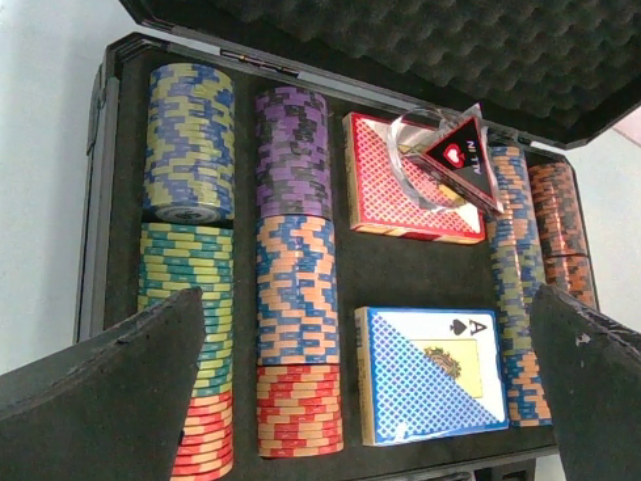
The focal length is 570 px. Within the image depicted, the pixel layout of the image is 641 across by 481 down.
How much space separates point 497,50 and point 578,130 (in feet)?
0.38

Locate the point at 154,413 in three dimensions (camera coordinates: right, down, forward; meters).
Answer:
(-0.033, 0.035, 0.118)

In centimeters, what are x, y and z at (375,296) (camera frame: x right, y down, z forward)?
(2.9, 2.9, 29.0)

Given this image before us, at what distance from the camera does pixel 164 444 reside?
12.4 cm

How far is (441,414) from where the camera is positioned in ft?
0.92

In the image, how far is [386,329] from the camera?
27.9cm

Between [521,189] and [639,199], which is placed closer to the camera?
[521,189]

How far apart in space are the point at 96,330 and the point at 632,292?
0.47 m

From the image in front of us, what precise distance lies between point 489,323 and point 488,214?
71mm

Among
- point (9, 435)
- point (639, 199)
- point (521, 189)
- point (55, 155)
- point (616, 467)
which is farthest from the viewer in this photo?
point (639, 199)

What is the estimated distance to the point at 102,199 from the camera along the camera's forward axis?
23.8 cm

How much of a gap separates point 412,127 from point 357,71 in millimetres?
44

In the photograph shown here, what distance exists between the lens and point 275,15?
288 mm

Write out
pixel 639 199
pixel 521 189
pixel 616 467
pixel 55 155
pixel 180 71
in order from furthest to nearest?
pixel 639 199 → pixel 521 189 → pixel 55 155 → pixel 180 71 → pixel 616 467

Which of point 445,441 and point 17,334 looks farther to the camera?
point 445,441

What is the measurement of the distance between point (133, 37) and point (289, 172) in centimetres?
9.2

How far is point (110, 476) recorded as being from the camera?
3.94 inches

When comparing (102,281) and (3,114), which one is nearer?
(102,281)

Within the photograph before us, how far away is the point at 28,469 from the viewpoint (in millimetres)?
77

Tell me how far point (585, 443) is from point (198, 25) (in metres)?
0.24

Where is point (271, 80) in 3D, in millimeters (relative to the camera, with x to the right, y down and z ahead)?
(-24, -82, 291)

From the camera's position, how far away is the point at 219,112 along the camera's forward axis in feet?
0.84

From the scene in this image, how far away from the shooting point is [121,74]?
0.25 m
